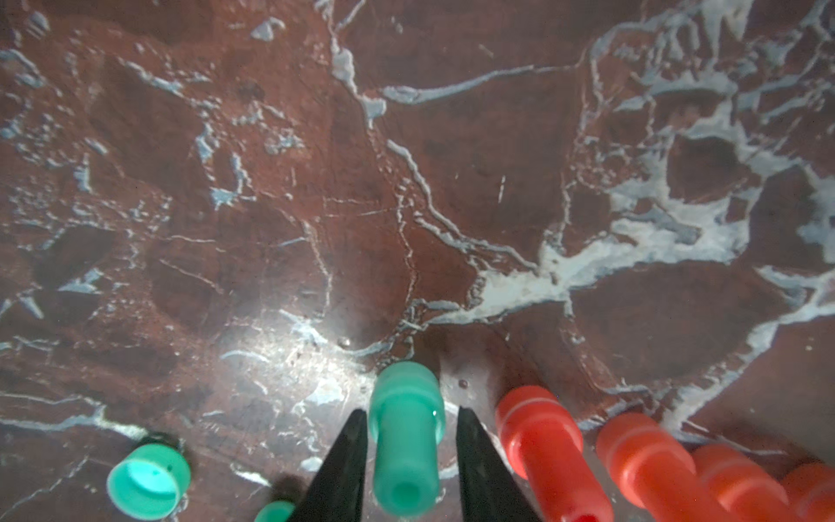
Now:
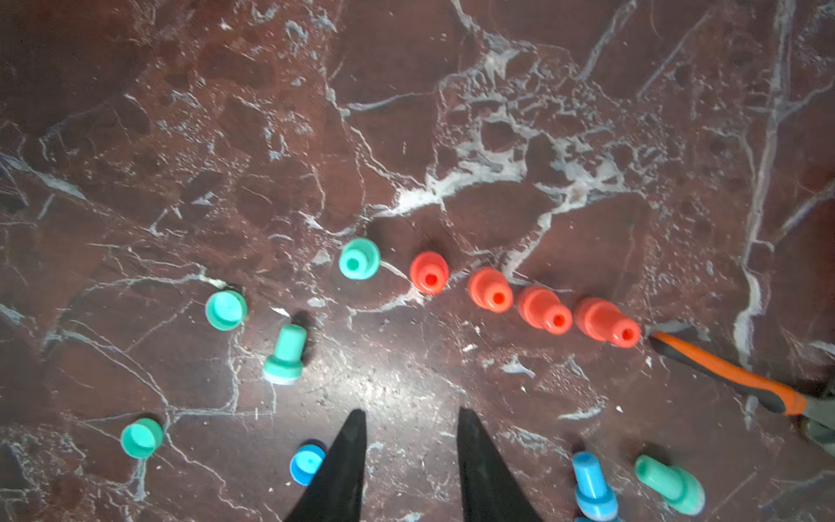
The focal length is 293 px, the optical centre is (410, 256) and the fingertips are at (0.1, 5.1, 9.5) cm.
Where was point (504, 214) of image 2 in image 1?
[687, 323]
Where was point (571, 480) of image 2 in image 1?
out of view
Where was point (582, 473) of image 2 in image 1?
out of view
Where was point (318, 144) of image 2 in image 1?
[317, 176]
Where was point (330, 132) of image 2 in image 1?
[342, 151]
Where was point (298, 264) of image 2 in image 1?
[281, 402]
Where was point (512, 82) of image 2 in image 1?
[759, 48]
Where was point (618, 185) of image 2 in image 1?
out of view
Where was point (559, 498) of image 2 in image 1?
out of view
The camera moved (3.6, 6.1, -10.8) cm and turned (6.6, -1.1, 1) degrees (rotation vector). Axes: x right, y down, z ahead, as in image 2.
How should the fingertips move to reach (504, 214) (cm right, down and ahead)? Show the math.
In image 1: (687, 323)
Lens distortion: small
With the camera's turn undone = (687, 323) rotated by (-6.6, 1.1, -1) degrees = (709, 356)
Parallax in x = 709 - 504 = 205 px
Pixels from centre = 709 - 410 = 299 px
Depth = (focal length * move right - pixels from centre * move ahead) / parallax = (293 * 3.6 - 299 * (-10.8)) / 205 = (1054.8 - (-3229.2)) / 205 = 4284 / 205 = 20.9 cm
Right of the camera ~ 6.7 cm
Down from the camera ~ -2.8 cm
From the fingertips = (right, down, depth) - fingertips = (6.7, -2.8, 20.9) - (0.1, 5.1, 9.5) = (6.6, -7.9, 11.4) cm
Between the fingers? no
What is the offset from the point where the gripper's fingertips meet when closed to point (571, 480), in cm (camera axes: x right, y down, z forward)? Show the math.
In image 1: out of view, so can't triangulate
Estimated depth ~ 23.1 cm
Right of the camera ~ 12.7 cm
Down from the camera ~ 16.5 cm
From the fingertips = (right, down, depth) - fingertips = (12.7, 16.5, 23.1) - (0.1, 5.1, 9.5) = (12.6, 11.4, 13.6) cm
Between the fingers? no
